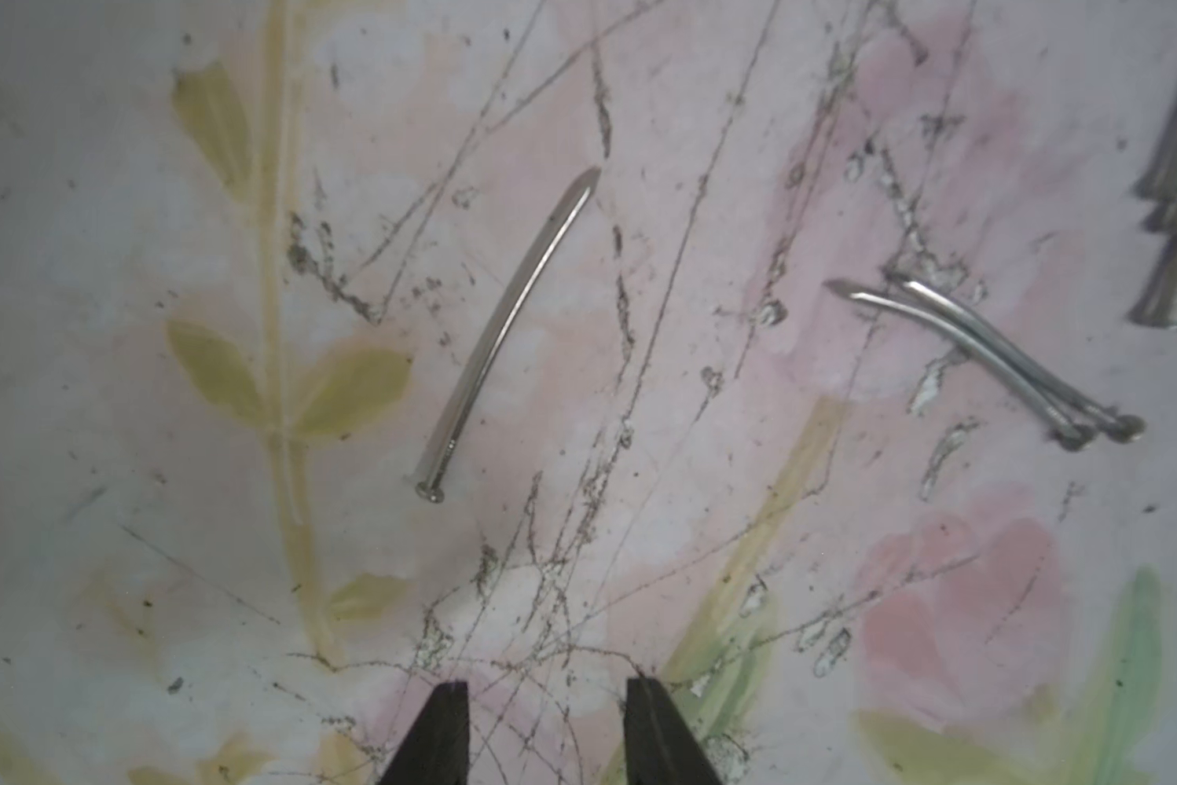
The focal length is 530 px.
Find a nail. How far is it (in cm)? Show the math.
Pixel: (460, 406)
Opposite edges: (422, 497), (579, 175)
Apparent size = sqrt((579 - 422)**2 + (497 - 175)**2) = 358 px
Real size ~ 7.3 cm
Distance = focal length * real size / apparent size = 530 * 7.3 / 358 = 10.8 cm
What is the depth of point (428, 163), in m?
0.10
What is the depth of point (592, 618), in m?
0.14
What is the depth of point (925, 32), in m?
0.10
